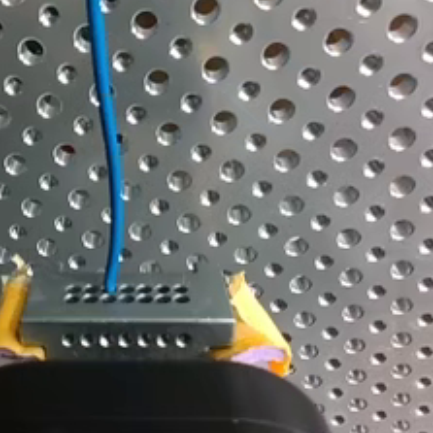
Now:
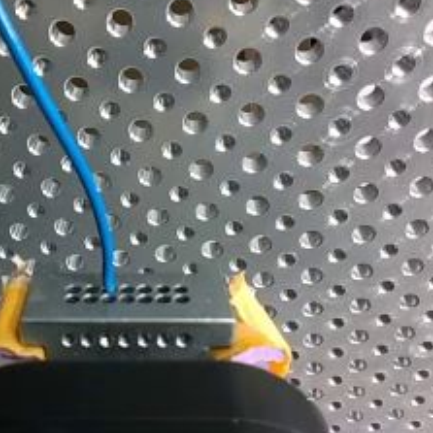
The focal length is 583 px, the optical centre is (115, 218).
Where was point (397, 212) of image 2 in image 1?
out of view
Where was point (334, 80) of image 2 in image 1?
out of view
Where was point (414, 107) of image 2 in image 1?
out of view
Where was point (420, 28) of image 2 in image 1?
out of view
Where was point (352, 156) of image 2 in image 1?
out of view
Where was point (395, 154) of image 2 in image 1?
out of view
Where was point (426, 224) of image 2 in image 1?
out of view
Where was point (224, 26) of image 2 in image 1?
out of view
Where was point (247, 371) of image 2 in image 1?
on the gripper
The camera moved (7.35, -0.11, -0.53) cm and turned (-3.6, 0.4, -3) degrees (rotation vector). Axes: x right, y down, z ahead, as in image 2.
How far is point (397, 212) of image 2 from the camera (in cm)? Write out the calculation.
Match in image 1: out of view, so can't triangulate
Depth by eye ≈ 23.1 cm
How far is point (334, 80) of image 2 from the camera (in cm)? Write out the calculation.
Match in image 1: out of view, so can't triangulate
Depth by eye ≈ 20.1 cm
